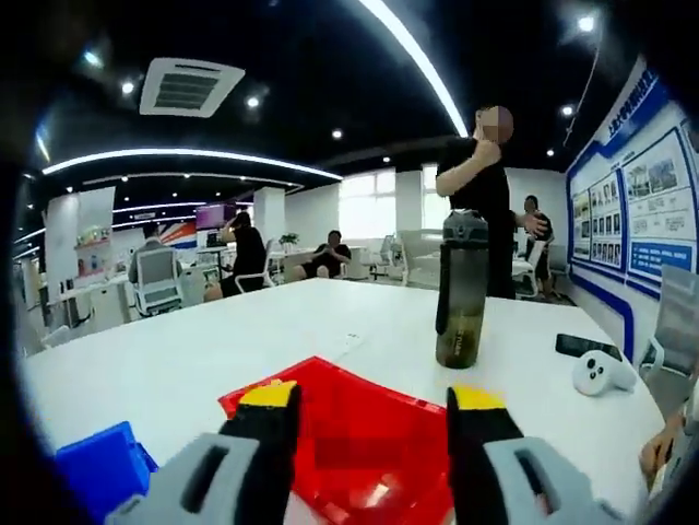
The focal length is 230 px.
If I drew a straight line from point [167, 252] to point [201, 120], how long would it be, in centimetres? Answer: 189.9 centimetres
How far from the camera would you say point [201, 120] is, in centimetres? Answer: 190.7 centimetres
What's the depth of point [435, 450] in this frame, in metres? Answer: 0.131 metres
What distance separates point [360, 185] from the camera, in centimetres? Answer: 516.9 centimetres
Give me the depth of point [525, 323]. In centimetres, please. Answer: 46.2 centimetres
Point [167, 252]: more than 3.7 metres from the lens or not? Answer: no
